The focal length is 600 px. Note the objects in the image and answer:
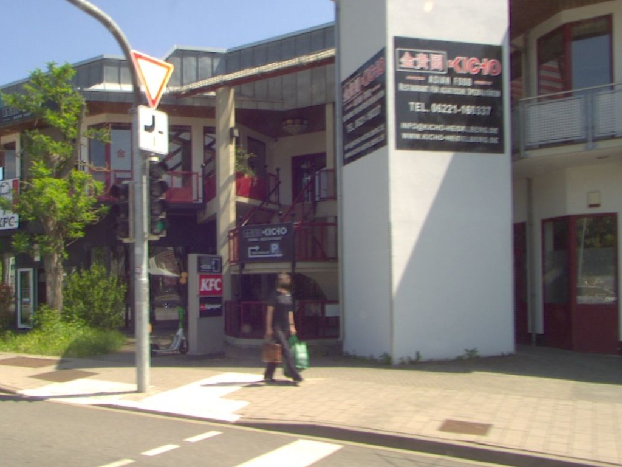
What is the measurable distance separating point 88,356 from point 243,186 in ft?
24.1

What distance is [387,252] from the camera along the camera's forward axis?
37.1ft

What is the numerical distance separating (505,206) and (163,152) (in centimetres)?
672

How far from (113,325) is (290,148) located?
1095cm

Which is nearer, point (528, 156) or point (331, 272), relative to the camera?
point (528, 156)

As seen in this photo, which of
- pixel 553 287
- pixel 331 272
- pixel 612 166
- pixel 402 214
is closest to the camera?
pixel 402 214

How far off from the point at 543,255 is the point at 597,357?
2.51 metres

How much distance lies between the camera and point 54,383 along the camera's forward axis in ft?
30.0

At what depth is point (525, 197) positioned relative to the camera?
14.9 meters

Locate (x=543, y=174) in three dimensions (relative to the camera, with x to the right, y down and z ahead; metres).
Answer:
(5.09, -1.23, 14.27)

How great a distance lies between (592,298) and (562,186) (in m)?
2.39

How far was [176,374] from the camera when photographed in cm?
992

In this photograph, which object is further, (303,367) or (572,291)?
(572,291)

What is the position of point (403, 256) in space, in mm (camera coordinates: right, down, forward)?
(1626, 419, 11210)

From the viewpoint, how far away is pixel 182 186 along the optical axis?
20268 mm

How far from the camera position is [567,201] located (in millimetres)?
13717

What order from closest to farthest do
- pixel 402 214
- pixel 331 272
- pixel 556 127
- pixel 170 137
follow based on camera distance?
pixel 170 137 < pixel 402 214 < pixel 556 127 < pixel 331 272

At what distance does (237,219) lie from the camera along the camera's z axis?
20.4 metres

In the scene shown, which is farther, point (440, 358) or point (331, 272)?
point (331, 272)

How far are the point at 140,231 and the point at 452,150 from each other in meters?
6.22

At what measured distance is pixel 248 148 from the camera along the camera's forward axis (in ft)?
72.2

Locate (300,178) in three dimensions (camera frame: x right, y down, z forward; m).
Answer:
(-0.50, -2.24, 25.91)

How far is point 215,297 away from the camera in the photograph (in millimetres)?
12567
